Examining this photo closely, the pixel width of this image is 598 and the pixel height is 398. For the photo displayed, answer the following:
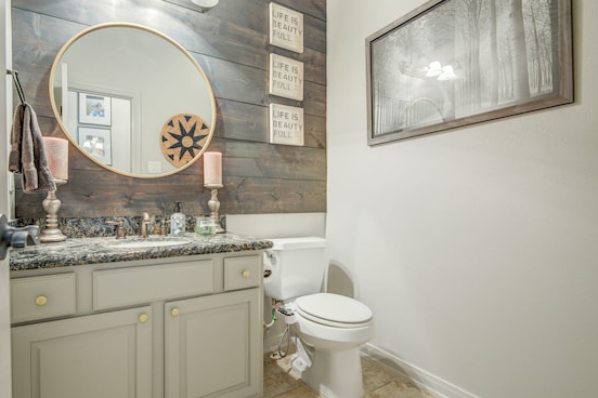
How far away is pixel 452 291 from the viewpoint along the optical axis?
5.31 ft

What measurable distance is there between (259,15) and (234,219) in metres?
1.35

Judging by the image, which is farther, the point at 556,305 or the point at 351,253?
the point at 351,253

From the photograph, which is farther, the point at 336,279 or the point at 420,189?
the point at 336,279

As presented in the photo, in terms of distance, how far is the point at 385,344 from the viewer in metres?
1.94

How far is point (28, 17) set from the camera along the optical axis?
1378mm

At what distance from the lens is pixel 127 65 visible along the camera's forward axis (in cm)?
162

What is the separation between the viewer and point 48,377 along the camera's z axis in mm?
986

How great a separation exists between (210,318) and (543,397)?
4.58 ft

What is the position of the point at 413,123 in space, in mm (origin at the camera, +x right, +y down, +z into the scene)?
(631, -418, 1801)

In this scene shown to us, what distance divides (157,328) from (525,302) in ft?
5.00

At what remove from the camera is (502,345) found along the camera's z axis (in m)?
1.44

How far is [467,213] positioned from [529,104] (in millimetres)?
522

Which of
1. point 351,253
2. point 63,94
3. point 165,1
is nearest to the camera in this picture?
point 63,94

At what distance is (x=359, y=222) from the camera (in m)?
2.12

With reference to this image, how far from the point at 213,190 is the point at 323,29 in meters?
1.51

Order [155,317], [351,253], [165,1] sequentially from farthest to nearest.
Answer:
[351,253] → [165,1] → [155,317]

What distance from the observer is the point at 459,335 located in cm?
158

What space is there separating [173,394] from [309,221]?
4.55ft

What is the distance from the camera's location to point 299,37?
226 centimetres

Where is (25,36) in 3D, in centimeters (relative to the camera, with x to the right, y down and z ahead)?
(-125, -74, 137)

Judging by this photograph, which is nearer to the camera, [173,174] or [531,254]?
[531,254]

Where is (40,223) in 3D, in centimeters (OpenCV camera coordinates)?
(-118, 11, 136)
